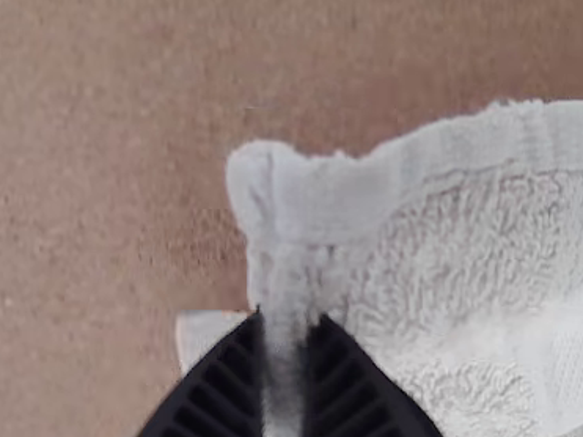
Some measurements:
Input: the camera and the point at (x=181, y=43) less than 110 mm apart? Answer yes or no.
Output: No
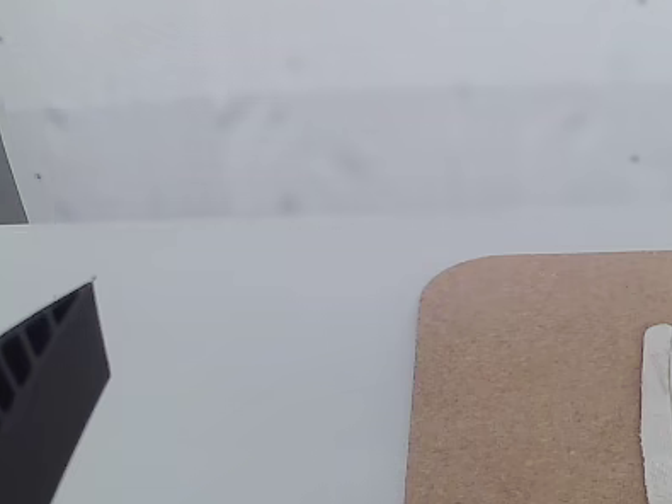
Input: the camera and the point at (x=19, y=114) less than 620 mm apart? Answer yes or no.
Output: No
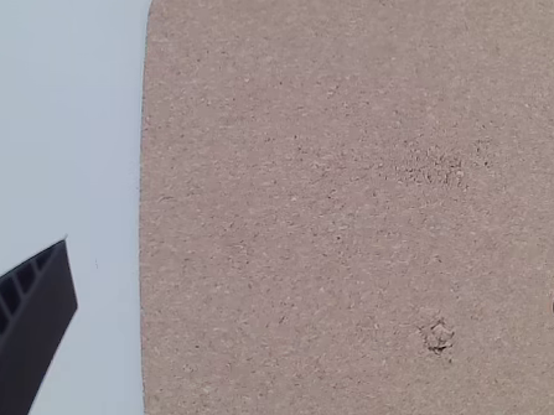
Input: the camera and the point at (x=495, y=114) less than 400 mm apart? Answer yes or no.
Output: Yes
